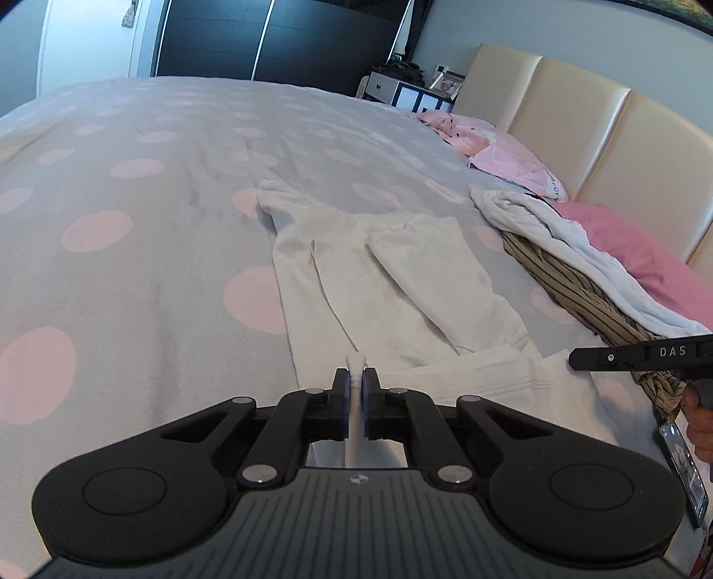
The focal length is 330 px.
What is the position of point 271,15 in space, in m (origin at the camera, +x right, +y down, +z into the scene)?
(-0.577, -1.848, 1.553)

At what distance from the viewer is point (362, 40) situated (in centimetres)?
183.5

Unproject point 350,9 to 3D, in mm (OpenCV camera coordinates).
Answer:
(-60, -1967, 1652)

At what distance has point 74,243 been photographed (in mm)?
210

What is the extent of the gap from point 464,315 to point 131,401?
0.241 metres

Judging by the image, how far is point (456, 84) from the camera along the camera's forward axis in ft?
5.040

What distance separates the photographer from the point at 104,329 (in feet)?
0.557

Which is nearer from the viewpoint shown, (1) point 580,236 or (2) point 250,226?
(2) point 250,226

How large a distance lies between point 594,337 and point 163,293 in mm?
470

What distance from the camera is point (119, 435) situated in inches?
5.07

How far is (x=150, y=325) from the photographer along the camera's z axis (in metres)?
0.186

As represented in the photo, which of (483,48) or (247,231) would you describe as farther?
(483,48)

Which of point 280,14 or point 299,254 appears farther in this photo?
point 280,14

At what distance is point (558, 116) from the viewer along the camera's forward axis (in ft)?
3.255

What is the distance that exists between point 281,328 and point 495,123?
150.6 centimetres

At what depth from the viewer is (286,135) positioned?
58.6cm

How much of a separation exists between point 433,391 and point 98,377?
0.662 feet
